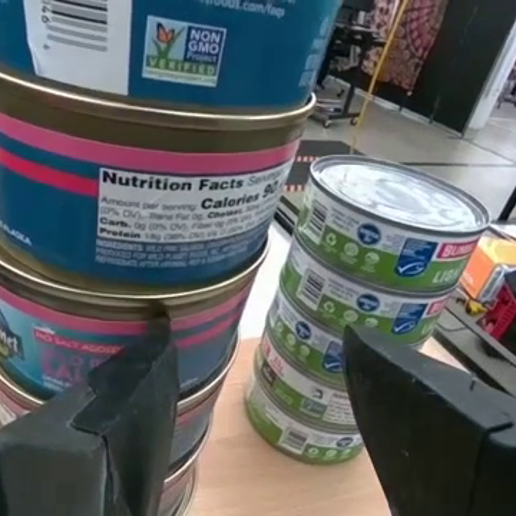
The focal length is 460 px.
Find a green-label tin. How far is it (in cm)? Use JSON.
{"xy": [338, 301], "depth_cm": 21.2}
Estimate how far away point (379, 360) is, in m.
0.088
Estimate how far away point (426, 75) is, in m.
5.855
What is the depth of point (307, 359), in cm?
23.3
